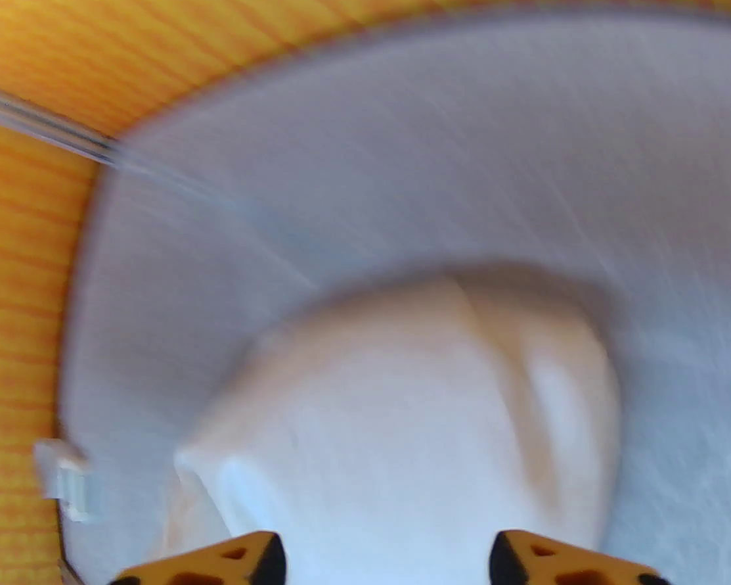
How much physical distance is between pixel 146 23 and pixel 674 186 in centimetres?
46.7

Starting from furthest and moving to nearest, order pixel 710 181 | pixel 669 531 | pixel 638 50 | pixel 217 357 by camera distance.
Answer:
pixel 217 357 → pixel 638 50 → pixel 710 181 → pixel 669 531

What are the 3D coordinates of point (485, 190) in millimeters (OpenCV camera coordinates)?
(71, -61, 252)

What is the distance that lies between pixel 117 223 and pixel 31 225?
20.1cm

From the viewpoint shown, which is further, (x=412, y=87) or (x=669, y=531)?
(x=412, y=87)

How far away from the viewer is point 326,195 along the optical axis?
1.038ft

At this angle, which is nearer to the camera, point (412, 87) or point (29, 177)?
point (412, 87)

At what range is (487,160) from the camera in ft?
0.838

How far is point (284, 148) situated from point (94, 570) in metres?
0.606

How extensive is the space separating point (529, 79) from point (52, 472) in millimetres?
724

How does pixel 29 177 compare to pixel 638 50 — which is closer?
pixel 638 50

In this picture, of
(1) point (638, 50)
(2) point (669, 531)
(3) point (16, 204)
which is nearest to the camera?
(2) point (669, 531)

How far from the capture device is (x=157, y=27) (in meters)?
0.342

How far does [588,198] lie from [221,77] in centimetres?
40.6

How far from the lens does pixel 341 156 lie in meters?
0.318

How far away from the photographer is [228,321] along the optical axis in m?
0.342

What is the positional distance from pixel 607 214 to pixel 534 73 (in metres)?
0.114

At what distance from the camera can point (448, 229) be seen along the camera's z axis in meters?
0.259

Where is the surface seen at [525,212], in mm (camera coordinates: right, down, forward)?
(90, -46, 236)

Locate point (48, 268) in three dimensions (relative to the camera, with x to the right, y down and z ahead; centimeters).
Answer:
(-51.4, -4.8, 56.5)

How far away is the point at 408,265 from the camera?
268 mm

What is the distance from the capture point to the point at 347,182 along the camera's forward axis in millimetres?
309

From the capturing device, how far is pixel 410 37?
1.031 ft
